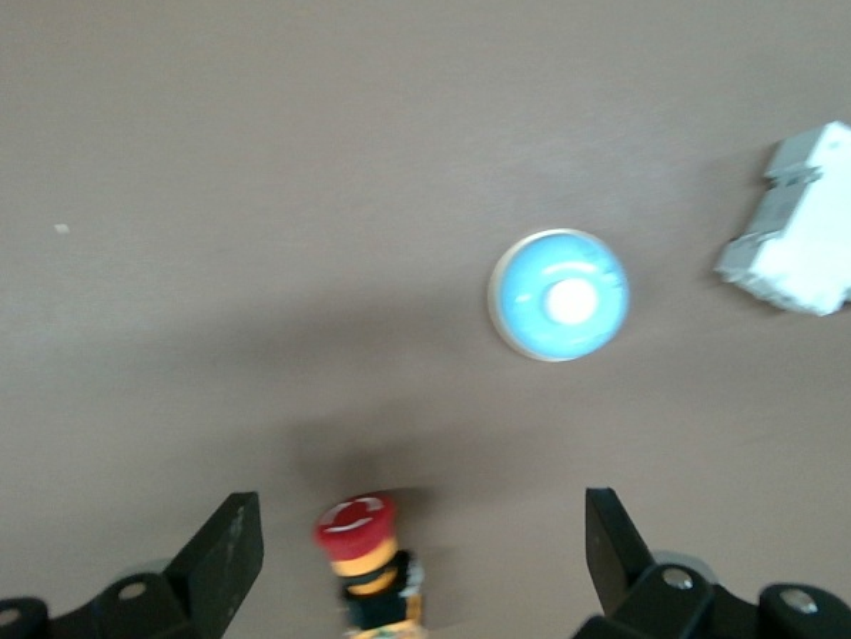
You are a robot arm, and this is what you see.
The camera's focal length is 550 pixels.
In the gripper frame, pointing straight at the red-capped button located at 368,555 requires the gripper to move down.
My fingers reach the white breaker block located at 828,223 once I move 175 millimeters right, 84 millimeters up and 86 millimeters forward.
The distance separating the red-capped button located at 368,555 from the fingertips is 114 millimeters.
